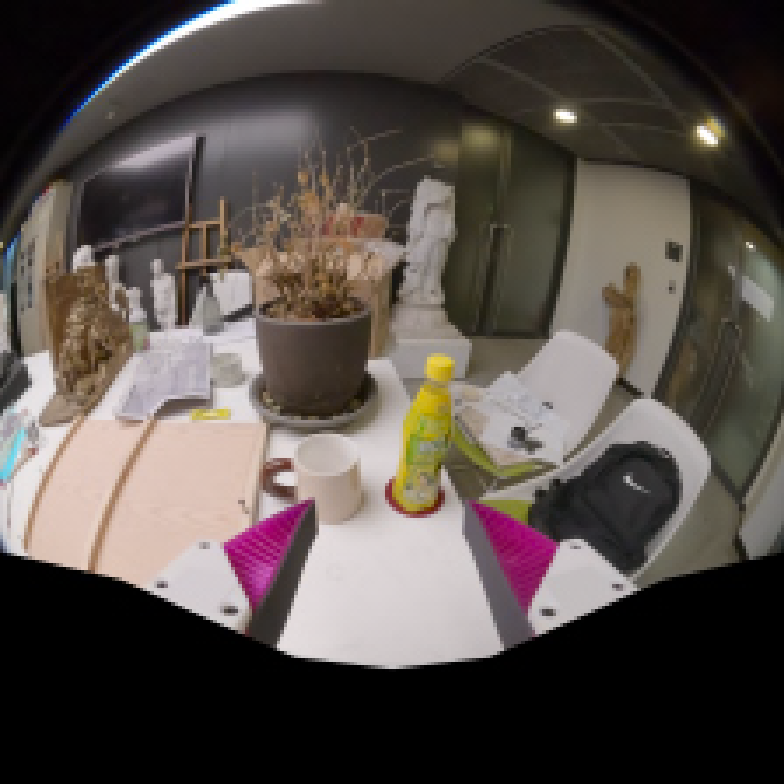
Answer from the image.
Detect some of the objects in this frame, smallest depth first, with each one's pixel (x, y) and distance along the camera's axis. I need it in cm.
yellow bottle: [428, 421]; 33.9 cm
white mug: [327, 470]; 43.5 cm
gray plant pot: [309, 369]; 50.4 cm
black backpack: [631, 491]; 55.7 cm
gray plant saucer: [257, 390]; 60.5 cm
white chair: [575, 376]; 107.9 cm
white statue: [166, 295]; 184.7 cm
white statue: [432, 211]; 194.8 cm
wooden statue: [621, 334]; 243.0 cm

